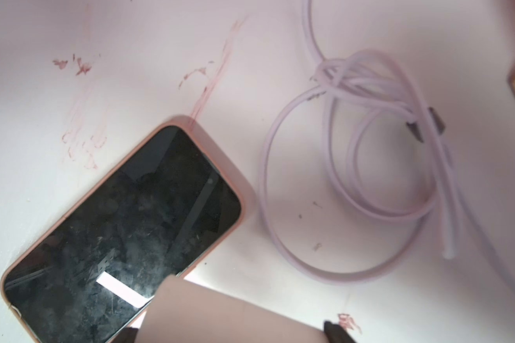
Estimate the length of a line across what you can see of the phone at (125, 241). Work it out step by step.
Real span ≈ 15.1 cm
Edges: (29, 331), (212, 162)
Span in the image = √((212 − 29)² + (331 − 162)²) = 249 px
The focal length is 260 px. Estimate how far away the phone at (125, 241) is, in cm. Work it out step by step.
Distance = focal length × real span / span in the image = 260 × 15.1 / 249 = 15.8 cm
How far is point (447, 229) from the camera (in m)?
0.165
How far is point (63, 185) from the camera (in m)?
0.170
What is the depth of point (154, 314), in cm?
8.2
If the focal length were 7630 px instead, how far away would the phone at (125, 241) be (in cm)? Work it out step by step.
Distance = focal length × real span / span in the image = 7630 × 15.1 / 249 = 462.7 cm
